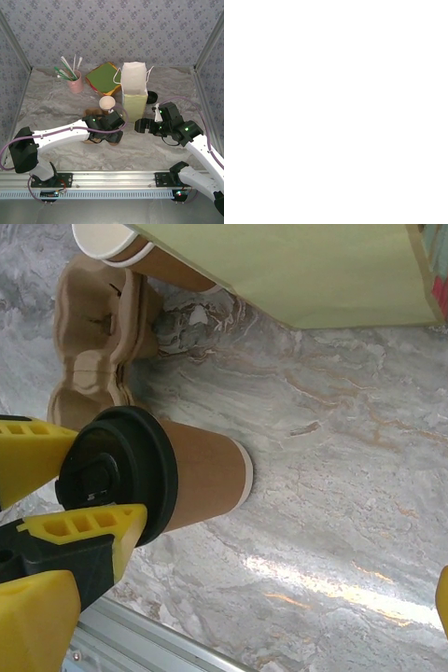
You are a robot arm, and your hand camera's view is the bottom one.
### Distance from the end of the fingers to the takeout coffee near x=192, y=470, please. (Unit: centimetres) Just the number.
13.8

